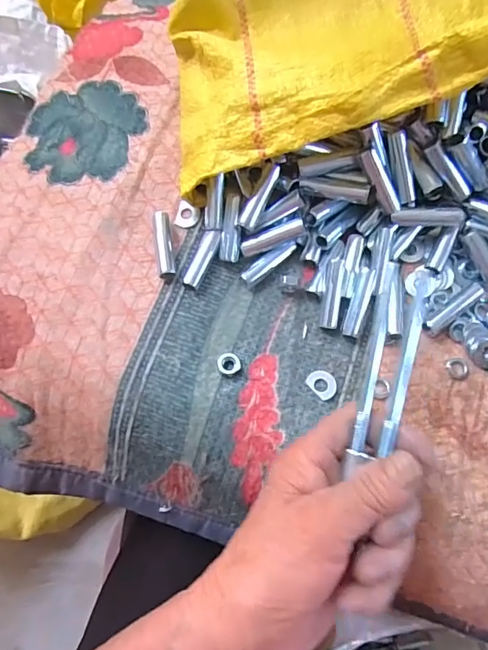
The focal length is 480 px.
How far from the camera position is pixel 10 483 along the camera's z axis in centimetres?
30.9

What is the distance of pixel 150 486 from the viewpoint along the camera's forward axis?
312 millimetres

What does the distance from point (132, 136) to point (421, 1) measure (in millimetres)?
194

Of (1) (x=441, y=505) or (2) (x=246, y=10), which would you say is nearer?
(1) (x=441, y=505)

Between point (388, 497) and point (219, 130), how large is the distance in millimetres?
213

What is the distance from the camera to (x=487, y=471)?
274 millimetres

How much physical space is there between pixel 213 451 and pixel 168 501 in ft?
0.202

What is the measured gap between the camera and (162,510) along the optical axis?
12.46 inches

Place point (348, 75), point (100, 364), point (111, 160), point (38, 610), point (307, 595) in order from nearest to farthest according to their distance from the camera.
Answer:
point (307, 595) < point (348, 75) < point (100, 364) < point (111, 160) < point (38, 610)

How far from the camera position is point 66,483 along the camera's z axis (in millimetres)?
318

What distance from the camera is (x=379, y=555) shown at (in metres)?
0.218

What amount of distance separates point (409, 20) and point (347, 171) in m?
0.088

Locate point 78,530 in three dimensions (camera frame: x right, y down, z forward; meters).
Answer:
(-0.249, 0.311, 0.719)

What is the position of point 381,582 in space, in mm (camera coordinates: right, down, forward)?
(63, 118, 218)

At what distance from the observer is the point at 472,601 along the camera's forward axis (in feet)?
0.906

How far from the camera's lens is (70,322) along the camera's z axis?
0.289m

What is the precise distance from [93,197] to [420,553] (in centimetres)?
29.9

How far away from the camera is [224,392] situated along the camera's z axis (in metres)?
0.283

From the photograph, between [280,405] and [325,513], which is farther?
[280,405]

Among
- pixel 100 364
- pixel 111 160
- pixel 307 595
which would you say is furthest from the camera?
pixel 111 160

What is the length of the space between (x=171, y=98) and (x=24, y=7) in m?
0.334

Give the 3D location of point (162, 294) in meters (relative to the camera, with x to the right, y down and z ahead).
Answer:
(-0.051, -0.019, 0.299)

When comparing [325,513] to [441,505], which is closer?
[325,513]
